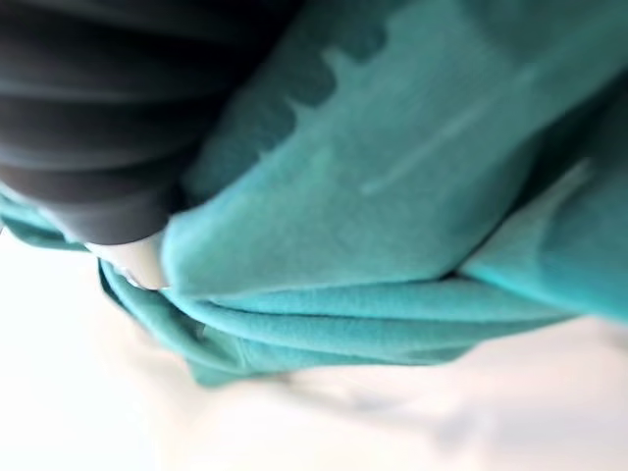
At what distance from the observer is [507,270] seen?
0.06 metres

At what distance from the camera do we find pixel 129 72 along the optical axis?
1.84 inches

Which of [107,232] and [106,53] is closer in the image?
[106,53]

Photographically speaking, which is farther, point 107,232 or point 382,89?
point 107,232

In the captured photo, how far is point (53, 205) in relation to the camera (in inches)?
2.49

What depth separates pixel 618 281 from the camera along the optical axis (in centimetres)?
4.8

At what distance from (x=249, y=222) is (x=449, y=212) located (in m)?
0.04

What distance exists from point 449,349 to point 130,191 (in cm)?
10.1

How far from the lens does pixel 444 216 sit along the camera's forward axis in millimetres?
58

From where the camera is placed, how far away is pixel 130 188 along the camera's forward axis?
64mm

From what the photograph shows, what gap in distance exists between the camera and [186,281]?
7.2 centimetres

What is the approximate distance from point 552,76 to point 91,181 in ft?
0.27

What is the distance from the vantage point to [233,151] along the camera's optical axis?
0.199 ft

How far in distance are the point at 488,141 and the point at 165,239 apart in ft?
0.23

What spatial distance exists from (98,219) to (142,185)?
0.01m

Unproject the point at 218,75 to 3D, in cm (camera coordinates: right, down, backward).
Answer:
(-1.6, -3.2, -5.6)

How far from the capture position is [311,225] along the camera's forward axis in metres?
0.06

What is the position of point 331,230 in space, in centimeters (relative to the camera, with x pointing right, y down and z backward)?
(0.5, -0.4, -6.1)

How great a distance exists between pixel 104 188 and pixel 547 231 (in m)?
0.09

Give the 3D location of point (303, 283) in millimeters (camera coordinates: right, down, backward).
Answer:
(-1, 9, -70)
